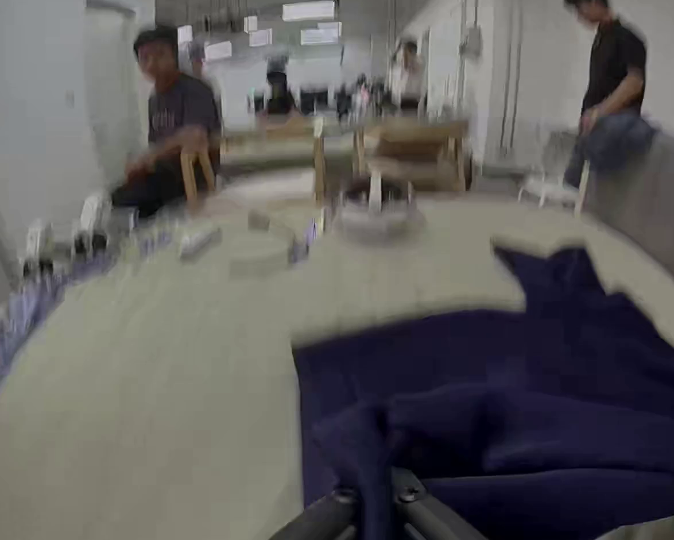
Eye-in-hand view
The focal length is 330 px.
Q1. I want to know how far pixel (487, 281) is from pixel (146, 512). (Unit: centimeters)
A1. 57.6

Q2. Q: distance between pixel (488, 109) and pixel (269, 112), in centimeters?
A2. 231.5

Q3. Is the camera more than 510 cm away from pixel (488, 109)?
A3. no

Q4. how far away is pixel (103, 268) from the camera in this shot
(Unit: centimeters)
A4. 74.7

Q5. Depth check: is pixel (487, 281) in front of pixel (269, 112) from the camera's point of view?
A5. yes

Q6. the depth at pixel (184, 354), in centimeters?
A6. 41.3

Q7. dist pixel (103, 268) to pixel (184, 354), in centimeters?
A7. 55.1

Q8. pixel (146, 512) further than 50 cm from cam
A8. no

